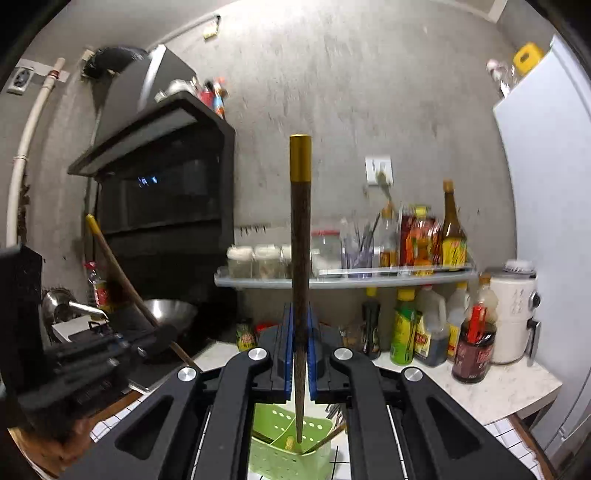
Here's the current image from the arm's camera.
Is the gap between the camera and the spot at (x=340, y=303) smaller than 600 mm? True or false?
false
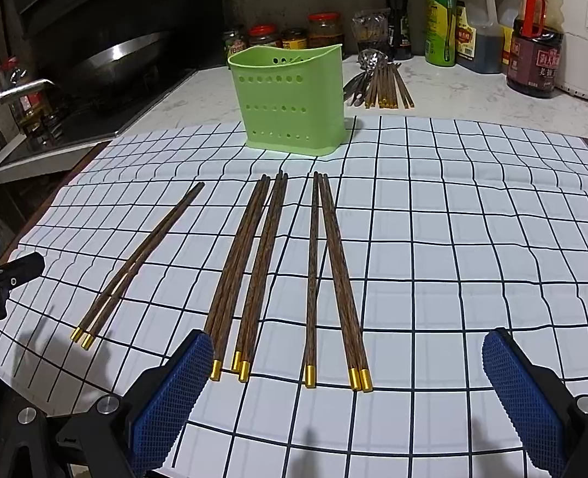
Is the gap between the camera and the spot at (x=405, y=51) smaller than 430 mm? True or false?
false
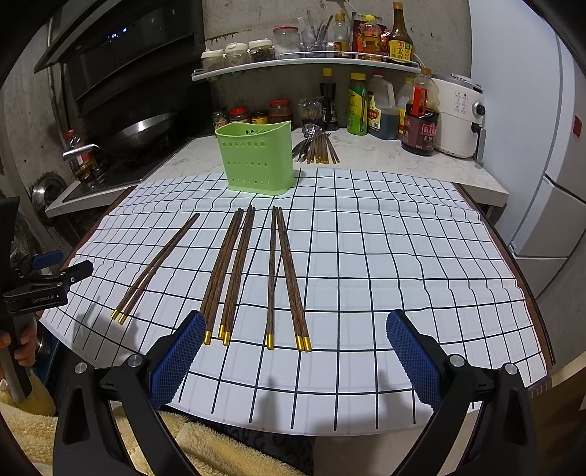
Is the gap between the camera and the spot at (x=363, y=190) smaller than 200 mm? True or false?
false
